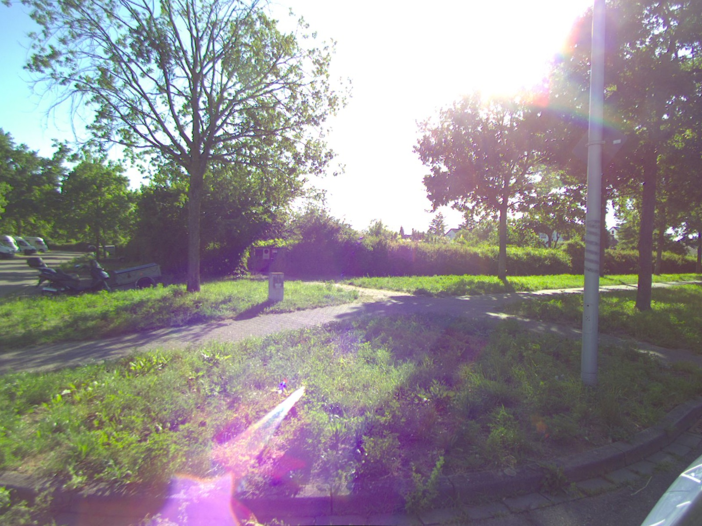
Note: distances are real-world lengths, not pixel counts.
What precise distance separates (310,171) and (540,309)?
7.36m

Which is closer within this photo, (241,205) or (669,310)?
(669,310)

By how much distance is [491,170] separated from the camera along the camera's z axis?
67.4ft

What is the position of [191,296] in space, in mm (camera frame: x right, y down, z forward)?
(-3814, 784, 10350)

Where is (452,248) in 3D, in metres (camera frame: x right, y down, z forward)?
(6.86, -0.97, 29.66)

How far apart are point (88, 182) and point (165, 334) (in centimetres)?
2281

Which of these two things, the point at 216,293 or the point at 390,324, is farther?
the point at 216,293

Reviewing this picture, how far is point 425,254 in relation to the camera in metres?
27.5

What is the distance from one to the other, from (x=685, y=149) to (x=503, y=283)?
340 inches

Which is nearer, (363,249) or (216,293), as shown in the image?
(216,293)

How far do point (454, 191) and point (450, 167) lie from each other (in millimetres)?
2196

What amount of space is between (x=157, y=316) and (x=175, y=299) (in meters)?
1.33

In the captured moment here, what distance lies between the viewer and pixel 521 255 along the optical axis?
31.8 metres

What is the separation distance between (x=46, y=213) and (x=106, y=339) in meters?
23.8

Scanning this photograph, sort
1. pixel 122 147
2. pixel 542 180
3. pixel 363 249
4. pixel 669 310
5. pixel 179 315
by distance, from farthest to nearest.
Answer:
1. pixel 363 249
2. pixel 542 180
3. pixel 122 147
4. pixel 669 310
5. pixel 179 315

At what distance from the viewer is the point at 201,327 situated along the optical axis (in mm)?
8028

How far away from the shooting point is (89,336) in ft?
23.8

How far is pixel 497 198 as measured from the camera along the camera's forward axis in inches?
774

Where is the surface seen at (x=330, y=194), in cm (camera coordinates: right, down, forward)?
(-123, -390, 2569)

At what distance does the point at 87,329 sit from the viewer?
24.6 ft

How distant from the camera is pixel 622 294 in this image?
14.4m

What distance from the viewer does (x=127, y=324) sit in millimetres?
7959

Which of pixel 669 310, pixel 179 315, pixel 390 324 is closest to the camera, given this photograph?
pixel 390 324
